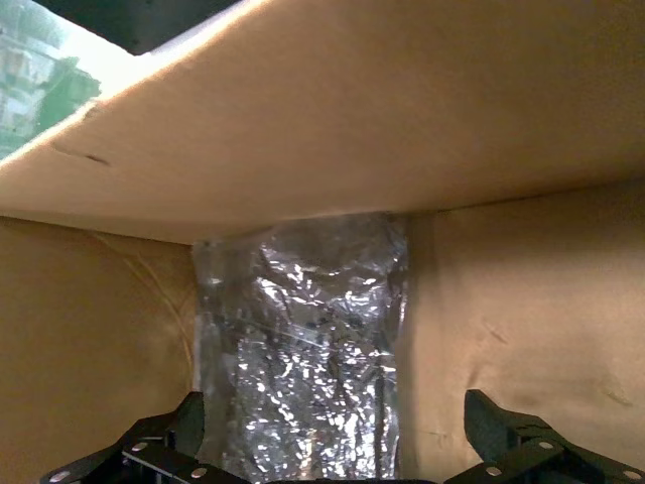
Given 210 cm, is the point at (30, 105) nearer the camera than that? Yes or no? no
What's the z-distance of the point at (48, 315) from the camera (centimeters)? 21.8 cm
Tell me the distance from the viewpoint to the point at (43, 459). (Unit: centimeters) 21.0 cm
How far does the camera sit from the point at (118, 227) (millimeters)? 238 mm
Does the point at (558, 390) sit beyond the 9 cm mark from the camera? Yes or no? yes
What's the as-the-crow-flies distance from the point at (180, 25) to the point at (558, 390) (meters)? 0.414 m
